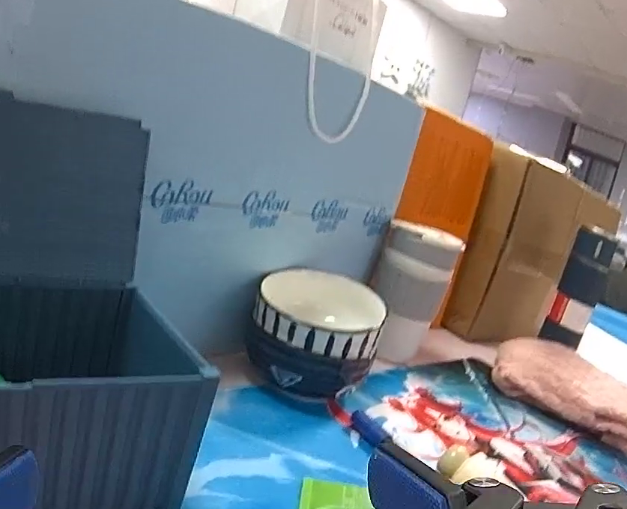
**Question:** Which one's further back, pixel (512, 90) or pixel (603, 34)? Answer in a sentence.
**Answer:** My answer is pixel (512, 90).

**Question:** Which has the larger depth value, pixel (421, 501) or pixel (420, 108)? Answer in a sentence.
**Answer:** Pixel (420, 108), it's more distant.

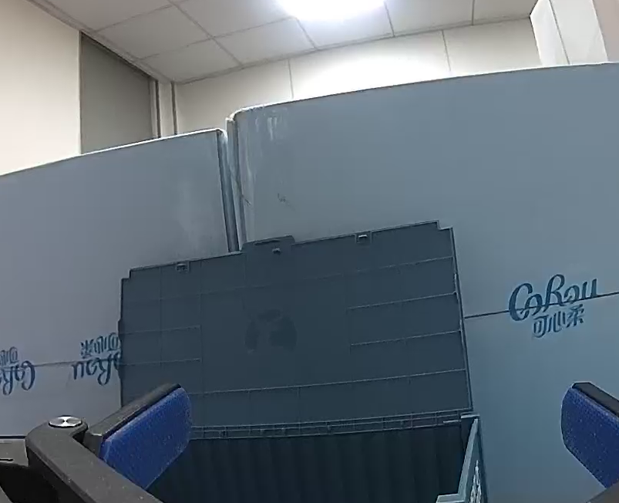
**Question:** Which has the larger depth value, pixel (391, 67) or pixel (403, 108)? Answer in a sentence.
**Answer:** Pixel (391, 67), it's more distant.

